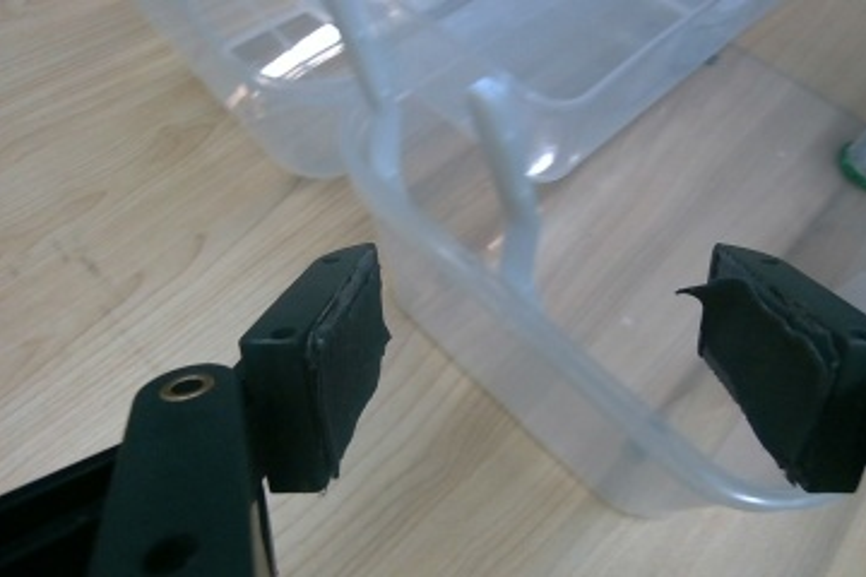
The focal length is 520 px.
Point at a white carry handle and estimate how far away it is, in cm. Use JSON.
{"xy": [496, 119], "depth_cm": 12.2}
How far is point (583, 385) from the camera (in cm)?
14.2
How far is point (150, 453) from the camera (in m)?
0.059
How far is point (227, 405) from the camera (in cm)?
6.7
